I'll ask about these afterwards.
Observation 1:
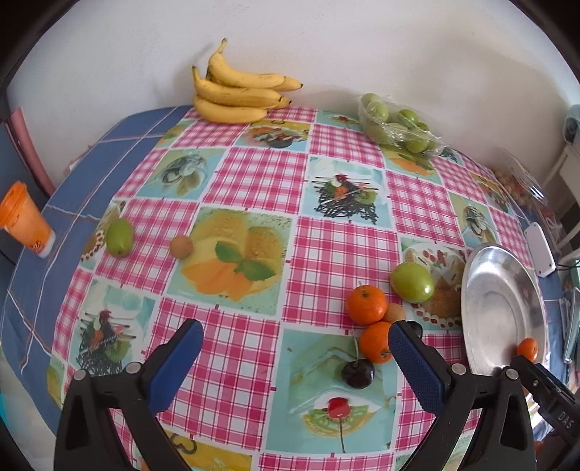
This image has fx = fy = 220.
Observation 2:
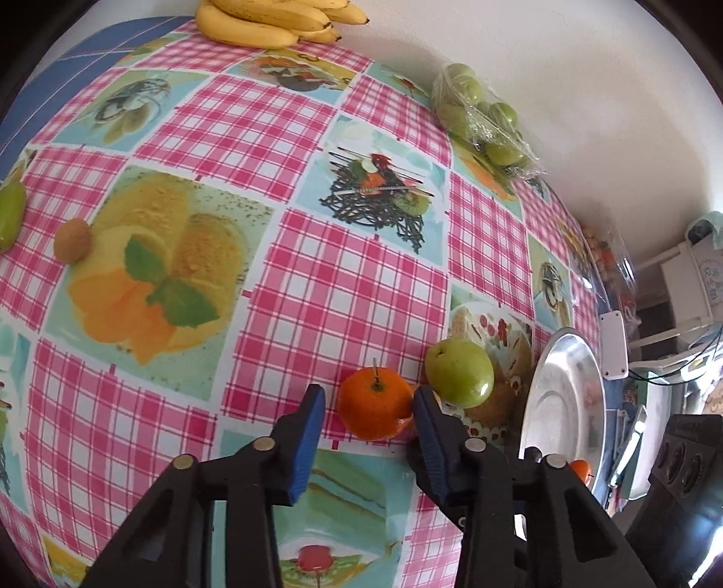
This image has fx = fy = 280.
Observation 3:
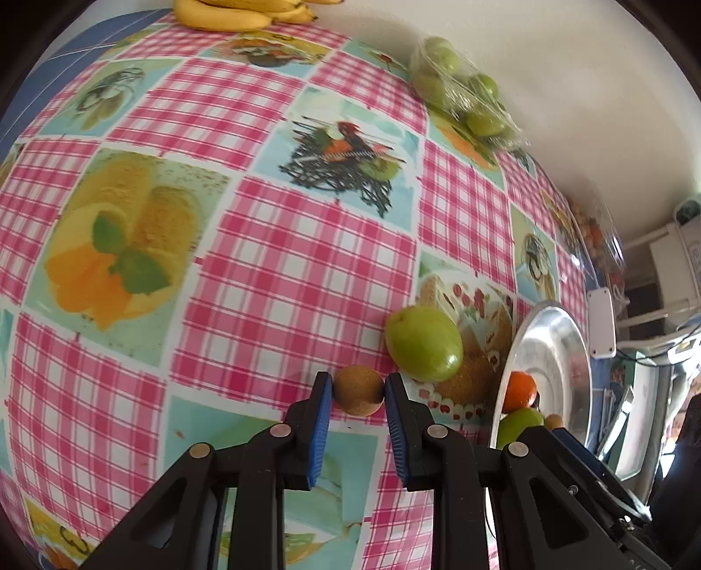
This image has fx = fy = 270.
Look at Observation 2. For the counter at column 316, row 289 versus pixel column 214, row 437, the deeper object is the counter at column 316, row 289.
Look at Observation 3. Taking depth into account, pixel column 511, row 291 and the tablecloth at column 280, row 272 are 21.1 cm apart.
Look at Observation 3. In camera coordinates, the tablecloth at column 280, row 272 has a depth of 14.1 cm.
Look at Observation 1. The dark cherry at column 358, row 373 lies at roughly 16.1 cm from the camera.
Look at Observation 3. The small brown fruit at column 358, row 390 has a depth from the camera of 12.4 cm.
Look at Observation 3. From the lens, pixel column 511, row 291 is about 22.9 cm away.
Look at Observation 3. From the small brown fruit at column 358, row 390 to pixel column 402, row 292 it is 7.5 cm.
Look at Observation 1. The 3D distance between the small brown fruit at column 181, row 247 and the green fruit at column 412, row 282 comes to 23.4 cm.
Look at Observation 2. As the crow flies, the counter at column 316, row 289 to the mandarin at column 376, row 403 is 7.2 cm.
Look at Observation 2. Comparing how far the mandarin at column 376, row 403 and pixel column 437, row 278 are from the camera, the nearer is the mandarin at column 376, row 403.
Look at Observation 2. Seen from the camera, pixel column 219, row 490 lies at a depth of 6.2 cm.
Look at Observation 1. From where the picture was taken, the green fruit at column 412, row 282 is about 19.4 cm away.
